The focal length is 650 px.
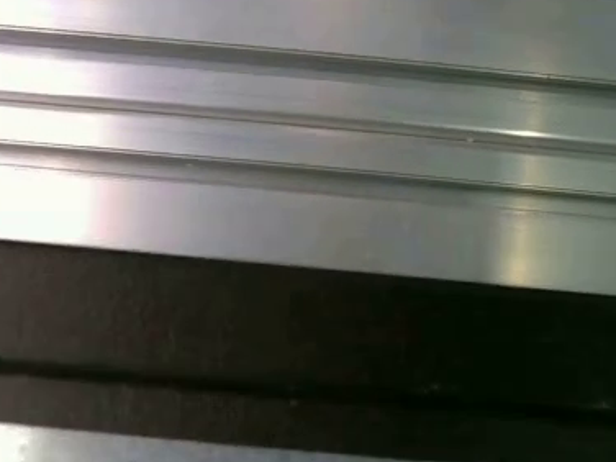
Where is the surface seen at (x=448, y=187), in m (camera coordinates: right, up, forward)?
(0.049, 0.015, 0.234)

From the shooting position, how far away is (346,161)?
23.3 cm

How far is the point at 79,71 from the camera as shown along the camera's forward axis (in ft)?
0.760

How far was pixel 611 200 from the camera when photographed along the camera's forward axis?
0.774ft

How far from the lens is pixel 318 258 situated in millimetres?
229

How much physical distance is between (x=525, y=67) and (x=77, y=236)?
16.8 centimetres

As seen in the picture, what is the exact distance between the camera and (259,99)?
0.767 ft

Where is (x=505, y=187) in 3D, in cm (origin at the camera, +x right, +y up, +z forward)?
(7.0, 1.5, 23.5)

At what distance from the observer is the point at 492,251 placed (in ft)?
0.760

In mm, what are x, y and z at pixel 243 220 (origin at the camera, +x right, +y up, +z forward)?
(-23, 3, 230)

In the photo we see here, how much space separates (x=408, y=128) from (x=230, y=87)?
64 mm

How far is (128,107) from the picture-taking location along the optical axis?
0.232 metres

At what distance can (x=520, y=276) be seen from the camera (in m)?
0.231

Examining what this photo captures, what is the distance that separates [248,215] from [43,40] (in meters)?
0.094

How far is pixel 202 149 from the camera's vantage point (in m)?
0.231

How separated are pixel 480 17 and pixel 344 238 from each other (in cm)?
9.2
